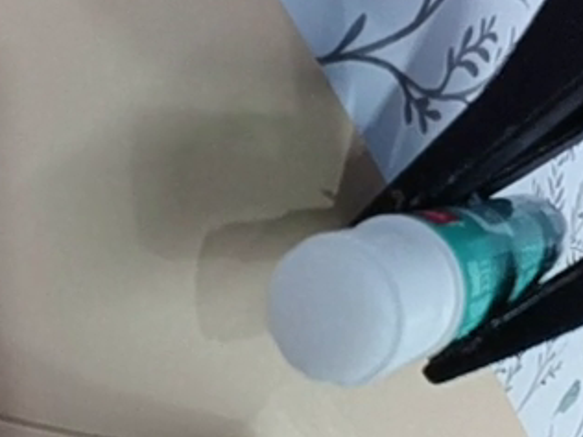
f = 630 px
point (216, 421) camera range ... 9.1 cm.
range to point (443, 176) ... 9.0 cm.
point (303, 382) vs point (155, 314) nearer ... Point (155, 314).
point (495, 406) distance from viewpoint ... 16.3 cm.
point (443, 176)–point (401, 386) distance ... 5.4 cm.
